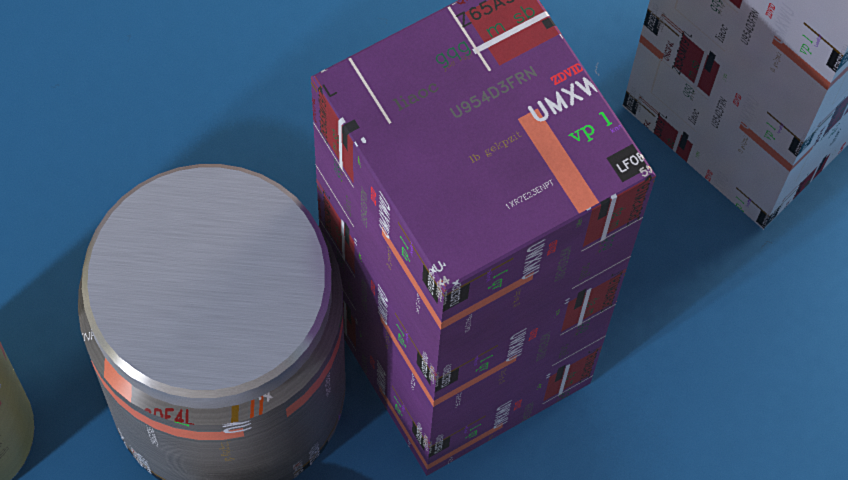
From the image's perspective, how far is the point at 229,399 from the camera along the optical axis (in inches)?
27.10

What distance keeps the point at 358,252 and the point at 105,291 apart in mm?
79

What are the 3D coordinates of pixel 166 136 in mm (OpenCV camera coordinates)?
(-96, -39, 842)

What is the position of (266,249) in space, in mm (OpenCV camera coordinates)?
(-49, 3, 700)

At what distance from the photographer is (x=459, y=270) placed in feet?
2.016

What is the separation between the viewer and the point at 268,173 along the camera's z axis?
838 millimetres

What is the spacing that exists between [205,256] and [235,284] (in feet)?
0.043

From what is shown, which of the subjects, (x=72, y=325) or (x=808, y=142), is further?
(x=72, y=325)

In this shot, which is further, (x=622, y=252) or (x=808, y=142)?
(x=808, y=142)

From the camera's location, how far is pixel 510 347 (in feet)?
2.311

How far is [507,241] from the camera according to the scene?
61.8 cm

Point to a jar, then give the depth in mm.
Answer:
(215,325), 690 mm

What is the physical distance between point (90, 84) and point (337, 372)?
0.175 metres

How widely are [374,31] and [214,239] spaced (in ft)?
0.604

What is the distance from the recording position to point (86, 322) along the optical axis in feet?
2.324

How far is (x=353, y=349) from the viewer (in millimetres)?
807

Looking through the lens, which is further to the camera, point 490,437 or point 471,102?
point 490,437

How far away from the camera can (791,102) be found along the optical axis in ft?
2.436
